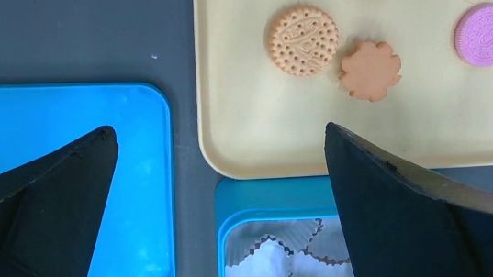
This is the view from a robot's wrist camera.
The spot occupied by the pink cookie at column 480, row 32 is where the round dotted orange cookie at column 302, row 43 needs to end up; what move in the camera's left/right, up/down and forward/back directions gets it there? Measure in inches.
right: 5.2, up: 0.4, forward: 0.4

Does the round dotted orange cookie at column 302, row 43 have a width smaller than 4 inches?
yes

